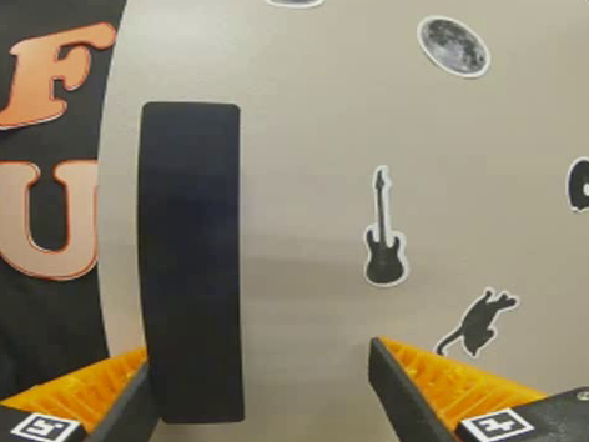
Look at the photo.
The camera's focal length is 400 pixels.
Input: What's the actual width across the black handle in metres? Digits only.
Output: 0.032
